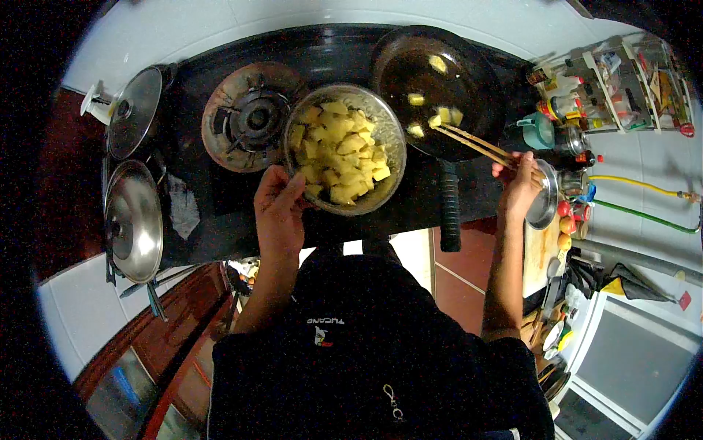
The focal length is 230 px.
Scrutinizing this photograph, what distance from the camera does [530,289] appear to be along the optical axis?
2.435 feet

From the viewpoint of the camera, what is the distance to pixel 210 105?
1.126ft

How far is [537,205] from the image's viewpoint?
28.20 inches

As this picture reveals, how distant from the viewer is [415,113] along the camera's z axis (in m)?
0.441

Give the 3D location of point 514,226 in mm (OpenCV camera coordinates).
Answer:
(214, 3, 303)

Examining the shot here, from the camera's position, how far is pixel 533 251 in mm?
715

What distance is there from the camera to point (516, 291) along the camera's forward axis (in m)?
0.313

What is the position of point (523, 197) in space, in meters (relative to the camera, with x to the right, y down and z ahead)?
(0.225, -0.042, 0.289)

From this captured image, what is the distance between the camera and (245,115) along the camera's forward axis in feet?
1.322

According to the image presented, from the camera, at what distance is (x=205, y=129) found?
0.352 m

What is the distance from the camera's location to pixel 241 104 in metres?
0.396
